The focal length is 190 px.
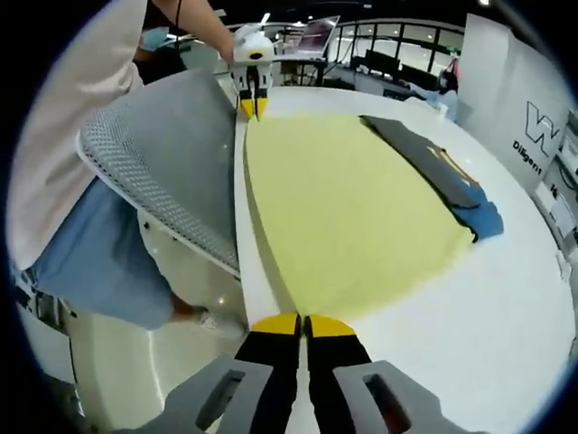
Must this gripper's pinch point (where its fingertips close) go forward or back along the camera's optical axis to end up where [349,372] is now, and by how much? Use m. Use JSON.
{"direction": "back", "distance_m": 0.076}

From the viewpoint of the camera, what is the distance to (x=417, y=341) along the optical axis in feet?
0.359

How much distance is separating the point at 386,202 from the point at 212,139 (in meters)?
0.244

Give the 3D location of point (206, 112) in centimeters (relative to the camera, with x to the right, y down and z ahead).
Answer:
(-15.1, -18.6, 24.5)

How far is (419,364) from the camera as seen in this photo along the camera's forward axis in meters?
0.096

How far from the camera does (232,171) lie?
0.788 feet

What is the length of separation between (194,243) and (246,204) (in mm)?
75

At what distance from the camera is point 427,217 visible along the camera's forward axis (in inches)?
7.47

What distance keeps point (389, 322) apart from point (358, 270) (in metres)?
0.049

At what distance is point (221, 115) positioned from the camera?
306 mm

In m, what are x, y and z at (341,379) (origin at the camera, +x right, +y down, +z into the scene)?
(0.014, 0.052, 0.049)

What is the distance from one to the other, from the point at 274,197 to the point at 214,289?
2.838 feet

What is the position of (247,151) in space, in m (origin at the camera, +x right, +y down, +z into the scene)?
(-0.072, -0.106, 0.249)

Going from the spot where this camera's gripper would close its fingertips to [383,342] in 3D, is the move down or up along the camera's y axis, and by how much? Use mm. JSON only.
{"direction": "down", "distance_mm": 29}

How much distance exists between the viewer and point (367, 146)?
0.283 m

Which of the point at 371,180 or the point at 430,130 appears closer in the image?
the point at 371,180

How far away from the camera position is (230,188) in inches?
8.76

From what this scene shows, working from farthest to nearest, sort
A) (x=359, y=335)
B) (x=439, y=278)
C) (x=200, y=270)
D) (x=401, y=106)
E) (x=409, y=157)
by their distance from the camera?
(x=200, y=270) → (x=401, y=106) → (x=409, y=157) → (x=439, y=278) → (x=359, y=335)

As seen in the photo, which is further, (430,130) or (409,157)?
(430,130)

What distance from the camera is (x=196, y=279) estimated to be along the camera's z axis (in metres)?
0.897

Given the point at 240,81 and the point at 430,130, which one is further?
the point at 430,130

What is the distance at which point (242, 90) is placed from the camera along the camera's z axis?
0.288 meters

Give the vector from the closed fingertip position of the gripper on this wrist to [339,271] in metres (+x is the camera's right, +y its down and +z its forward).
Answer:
(0.020, -0.020, 0.016)

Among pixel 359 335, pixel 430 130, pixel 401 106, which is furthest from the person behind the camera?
pixel 401 106

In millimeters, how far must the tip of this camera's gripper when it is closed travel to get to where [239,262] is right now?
69

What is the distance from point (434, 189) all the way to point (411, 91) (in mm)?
2456

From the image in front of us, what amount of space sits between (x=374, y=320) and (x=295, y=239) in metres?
0.092
